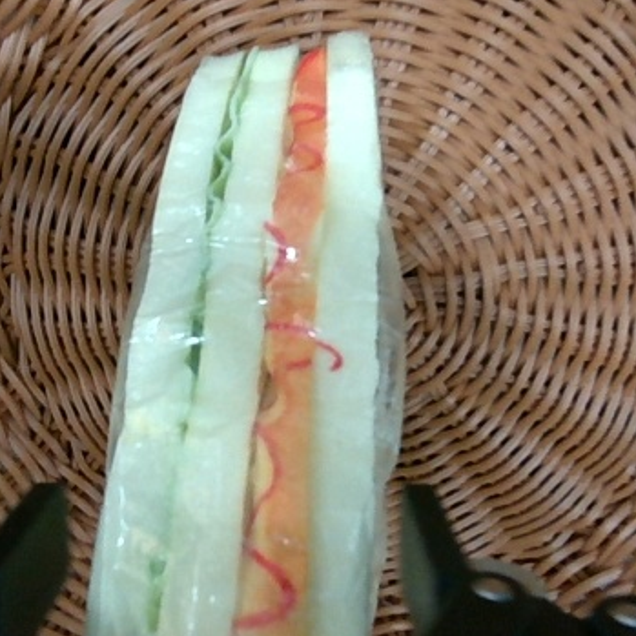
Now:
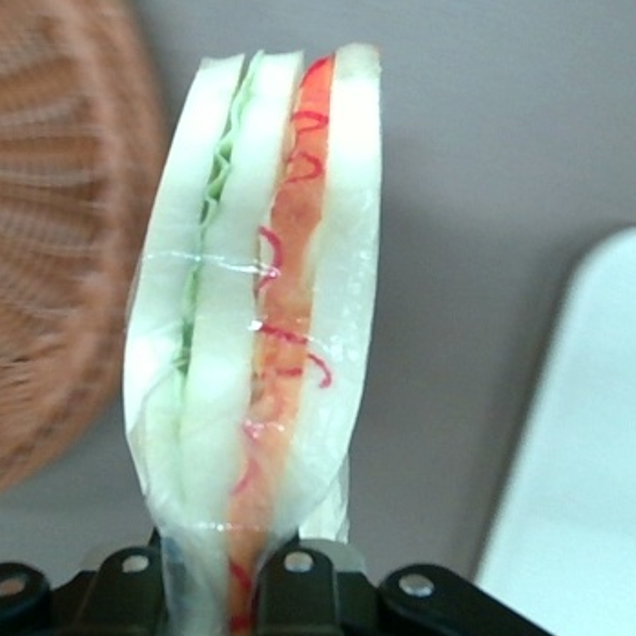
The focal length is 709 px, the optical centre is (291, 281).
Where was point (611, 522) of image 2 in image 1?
out of view
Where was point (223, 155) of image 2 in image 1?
moved
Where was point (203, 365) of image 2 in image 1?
moved
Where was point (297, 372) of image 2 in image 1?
moved
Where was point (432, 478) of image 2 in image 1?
out of view
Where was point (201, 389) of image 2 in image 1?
moved
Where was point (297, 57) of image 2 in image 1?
moved
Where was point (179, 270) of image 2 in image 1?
moved
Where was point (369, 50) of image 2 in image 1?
moved
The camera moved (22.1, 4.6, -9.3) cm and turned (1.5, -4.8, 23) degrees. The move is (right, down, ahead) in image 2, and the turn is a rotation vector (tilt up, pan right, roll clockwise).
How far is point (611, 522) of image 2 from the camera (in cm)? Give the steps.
Same point in image 1: out of view, so can't triangulate
Depth by eye ≈ 33.3 cm
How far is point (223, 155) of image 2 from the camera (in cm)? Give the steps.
Same point in image 1: it moved, so can't triangulate
Depth by eye ≈ 16.3 cm
